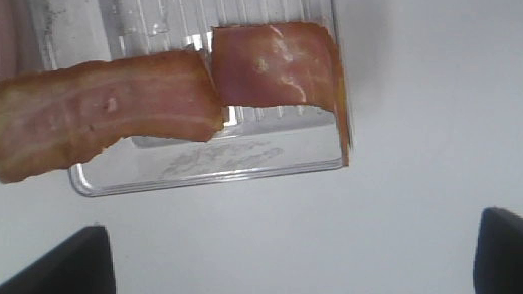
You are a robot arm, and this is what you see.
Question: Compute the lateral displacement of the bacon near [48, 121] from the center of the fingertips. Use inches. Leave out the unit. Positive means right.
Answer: -3.9

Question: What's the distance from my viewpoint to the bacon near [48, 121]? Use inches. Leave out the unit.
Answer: 8.6

